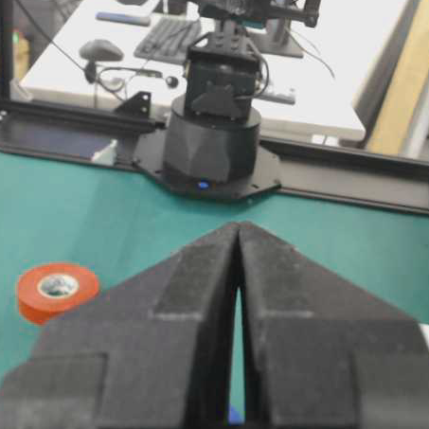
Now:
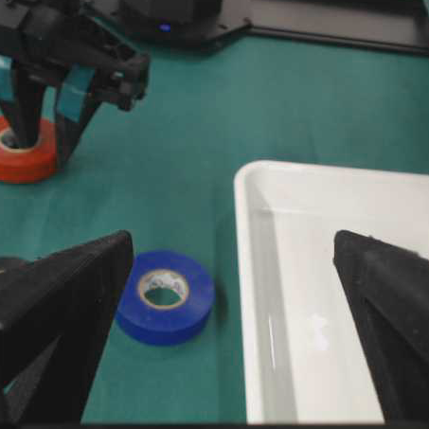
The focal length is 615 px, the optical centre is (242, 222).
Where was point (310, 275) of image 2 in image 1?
hidden
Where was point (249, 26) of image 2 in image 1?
[279, 186]
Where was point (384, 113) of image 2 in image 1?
[406, 269]
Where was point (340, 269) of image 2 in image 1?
on the gripper
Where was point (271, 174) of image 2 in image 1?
hidden
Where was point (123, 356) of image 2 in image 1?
out of view
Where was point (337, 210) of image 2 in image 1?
hidden
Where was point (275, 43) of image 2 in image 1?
[302, 202]
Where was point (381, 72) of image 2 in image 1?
[401, 231]
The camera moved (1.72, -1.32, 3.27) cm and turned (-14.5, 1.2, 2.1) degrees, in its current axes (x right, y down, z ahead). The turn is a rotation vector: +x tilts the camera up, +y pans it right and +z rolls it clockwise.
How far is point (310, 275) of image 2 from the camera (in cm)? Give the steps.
Same point in image 1: hidden, so can't triangulate
Estimated depth ≈ 49.6 cm
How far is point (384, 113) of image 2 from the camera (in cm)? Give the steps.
Same point in image 1: (406, 269)
Lens distortion: small
Without the rotation = (406, 269) rotated by (14.5, -1.2, -2.1) degrees = (393, 106)
Shift in x = 393 - 384 = 9 px, too small to triangulate
Estimated depth ≈ 69.2 cm
